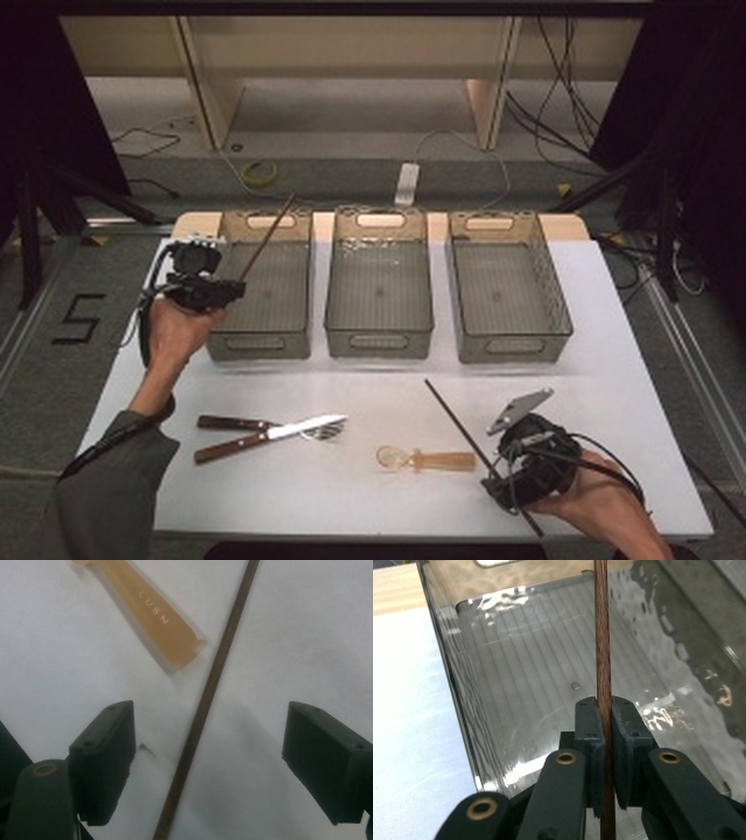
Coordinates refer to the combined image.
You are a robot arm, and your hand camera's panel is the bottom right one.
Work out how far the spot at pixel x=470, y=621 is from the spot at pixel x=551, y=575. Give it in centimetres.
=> My estimate is 9.5cm.
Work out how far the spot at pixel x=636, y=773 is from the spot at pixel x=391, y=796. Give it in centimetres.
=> My estimate is 17.6cm.
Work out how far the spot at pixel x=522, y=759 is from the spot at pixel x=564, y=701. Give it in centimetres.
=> My estimate is 5.5cm.
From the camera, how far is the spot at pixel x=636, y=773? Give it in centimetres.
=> The spot at pixel x=636, y=773 sits about 7.4cm away.
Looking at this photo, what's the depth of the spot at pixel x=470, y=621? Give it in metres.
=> About 0.242m from the camera.
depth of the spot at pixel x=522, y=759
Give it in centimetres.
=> Close to 18.7cm.
